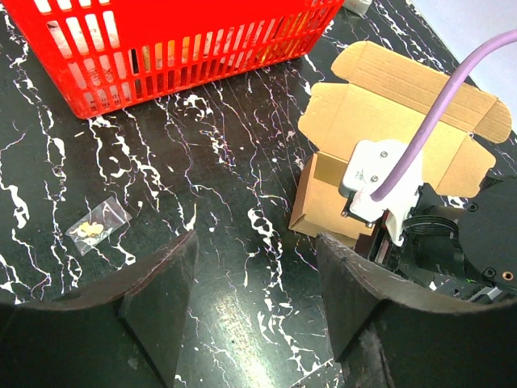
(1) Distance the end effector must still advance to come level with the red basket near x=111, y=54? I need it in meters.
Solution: 0.23
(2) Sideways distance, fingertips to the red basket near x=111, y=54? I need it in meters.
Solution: left 0.15
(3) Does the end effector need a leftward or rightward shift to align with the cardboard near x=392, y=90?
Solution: right
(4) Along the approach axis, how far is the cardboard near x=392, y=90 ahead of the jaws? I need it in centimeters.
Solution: 27
